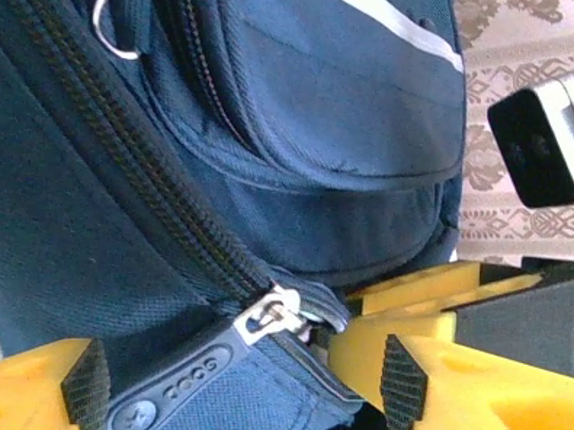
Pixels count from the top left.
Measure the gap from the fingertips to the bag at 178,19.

It's 2.4 inches.

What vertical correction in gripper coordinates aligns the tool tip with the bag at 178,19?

Go 1.9 inches up.

